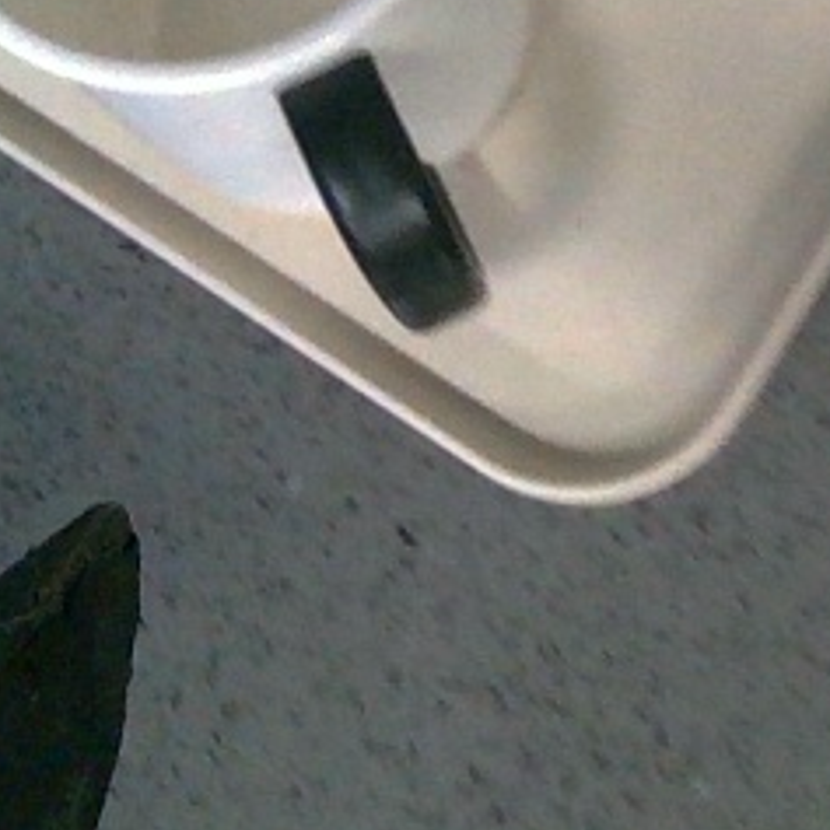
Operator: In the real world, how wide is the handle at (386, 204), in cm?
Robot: 1.6 cm
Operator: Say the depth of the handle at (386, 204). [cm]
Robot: 21.1 cm
